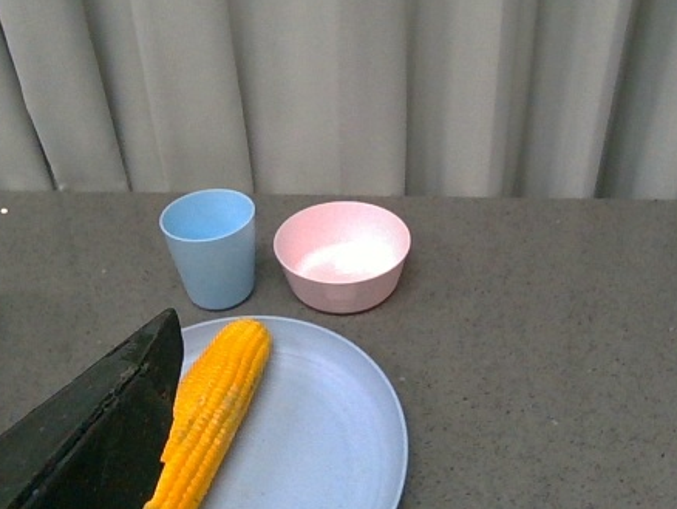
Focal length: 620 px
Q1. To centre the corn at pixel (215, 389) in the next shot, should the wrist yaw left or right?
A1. left

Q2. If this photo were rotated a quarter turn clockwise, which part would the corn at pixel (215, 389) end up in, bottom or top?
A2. top

